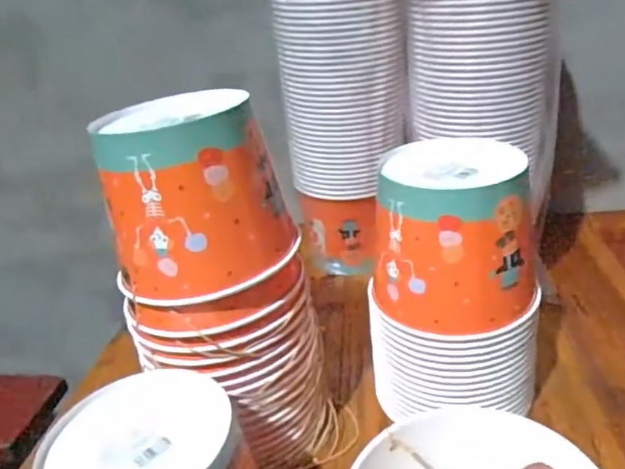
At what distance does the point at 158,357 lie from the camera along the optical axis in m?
0.474

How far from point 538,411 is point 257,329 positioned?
29.9 cm

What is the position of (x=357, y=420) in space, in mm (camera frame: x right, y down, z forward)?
(47, 194, 572)

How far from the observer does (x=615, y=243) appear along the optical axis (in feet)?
2.623

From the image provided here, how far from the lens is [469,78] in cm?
64.9

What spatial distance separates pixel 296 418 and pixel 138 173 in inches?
10.69

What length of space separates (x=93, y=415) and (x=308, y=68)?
47.5 cm

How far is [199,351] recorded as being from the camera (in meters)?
0.455

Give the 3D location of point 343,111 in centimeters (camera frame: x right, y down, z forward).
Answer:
(4.1, -16.0, 71.0)

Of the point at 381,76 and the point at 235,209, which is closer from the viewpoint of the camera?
the point at 235,209

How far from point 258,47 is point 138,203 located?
1.981ft

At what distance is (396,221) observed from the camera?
1.524 feet

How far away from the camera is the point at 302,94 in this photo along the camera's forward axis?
2.358ft

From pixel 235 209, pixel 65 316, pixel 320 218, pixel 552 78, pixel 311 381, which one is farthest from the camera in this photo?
pixel 65 316

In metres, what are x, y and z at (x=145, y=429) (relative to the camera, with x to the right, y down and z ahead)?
(-0.118, 0.138, 0.398)

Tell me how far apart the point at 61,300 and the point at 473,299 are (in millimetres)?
1090

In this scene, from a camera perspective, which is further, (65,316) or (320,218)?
(65,316)

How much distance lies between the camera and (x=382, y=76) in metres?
0.683

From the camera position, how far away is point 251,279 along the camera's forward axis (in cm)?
45.5

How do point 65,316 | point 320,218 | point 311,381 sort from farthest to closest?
point 65,316, point 320,218, point 311,381

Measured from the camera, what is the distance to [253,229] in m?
0.444

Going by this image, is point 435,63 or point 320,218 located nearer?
point 435,63

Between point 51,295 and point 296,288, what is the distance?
97.1 centimetres
